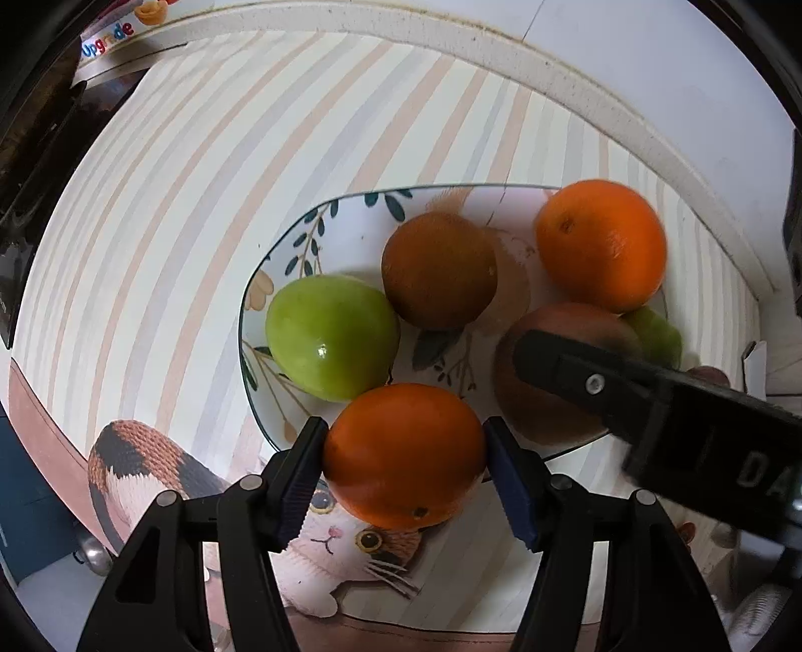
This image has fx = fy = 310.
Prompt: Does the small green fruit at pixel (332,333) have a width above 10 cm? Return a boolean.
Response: false

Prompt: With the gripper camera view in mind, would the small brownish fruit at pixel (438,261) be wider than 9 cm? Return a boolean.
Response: false

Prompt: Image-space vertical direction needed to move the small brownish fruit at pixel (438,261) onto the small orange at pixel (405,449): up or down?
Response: down

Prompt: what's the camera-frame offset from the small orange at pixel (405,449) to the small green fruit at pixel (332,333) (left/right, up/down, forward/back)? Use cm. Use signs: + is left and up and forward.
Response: (2.7, 3.6, 2.5)

